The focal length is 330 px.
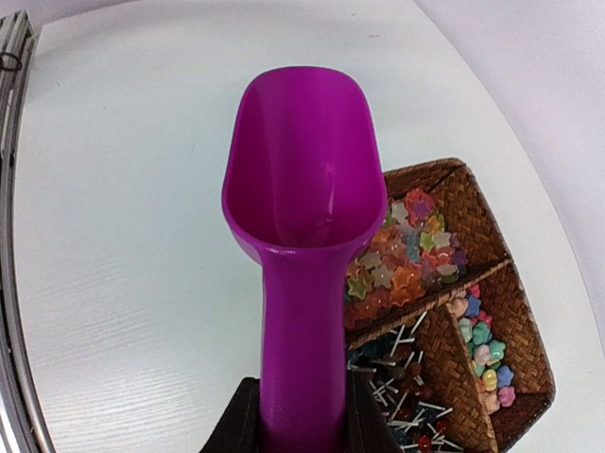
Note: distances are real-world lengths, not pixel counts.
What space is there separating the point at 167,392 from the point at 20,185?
0.259 m

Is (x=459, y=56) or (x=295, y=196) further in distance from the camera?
(x=459, y=56)

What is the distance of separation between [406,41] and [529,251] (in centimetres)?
38.8

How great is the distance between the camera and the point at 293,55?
39.4 cm

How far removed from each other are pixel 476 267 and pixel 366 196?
23.3cm

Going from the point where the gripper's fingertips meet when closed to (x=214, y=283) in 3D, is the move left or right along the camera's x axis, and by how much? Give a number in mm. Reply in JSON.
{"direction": "left", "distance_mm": 69}

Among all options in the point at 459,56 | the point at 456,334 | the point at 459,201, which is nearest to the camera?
the point at 456,334

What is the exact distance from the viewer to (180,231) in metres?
0.278

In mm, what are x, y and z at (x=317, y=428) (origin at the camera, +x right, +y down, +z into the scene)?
(5, 48, 67)

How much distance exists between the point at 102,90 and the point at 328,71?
1.005 feet

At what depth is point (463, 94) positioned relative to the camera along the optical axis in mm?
451

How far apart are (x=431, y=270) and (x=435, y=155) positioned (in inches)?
6.47

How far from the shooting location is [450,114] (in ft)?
1.381

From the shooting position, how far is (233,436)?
6.4cm

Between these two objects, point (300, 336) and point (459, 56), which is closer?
point (300, 336)

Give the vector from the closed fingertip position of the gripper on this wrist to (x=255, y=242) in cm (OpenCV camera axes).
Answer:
(-1.1, -4.8, 0.1)

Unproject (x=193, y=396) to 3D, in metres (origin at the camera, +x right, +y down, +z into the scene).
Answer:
(-0.083, 0.138, 0.231)

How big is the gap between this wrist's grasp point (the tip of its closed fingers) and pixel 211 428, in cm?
18.5

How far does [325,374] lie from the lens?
7.5 centimetres

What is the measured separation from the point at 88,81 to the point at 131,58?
0.210 feet

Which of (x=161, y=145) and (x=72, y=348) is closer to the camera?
(x=72, y=348)

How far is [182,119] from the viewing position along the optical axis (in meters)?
0.322

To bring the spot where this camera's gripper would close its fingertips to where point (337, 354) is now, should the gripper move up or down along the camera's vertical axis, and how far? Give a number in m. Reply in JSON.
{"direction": "up", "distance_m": 0.019}

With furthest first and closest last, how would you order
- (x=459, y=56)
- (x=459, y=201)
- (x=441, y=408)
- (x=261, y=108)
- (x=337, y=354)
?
(x=459, y=56) → (x=459, y=201) → (x=441, y=408) → (x=261, y=108) → (x=337, y=354)

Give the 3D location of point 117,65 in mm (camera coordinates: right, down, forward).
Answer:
(-224, -204, 332)

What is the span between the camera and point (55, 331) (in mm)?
220

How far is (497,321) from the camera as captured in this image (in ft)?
0.922
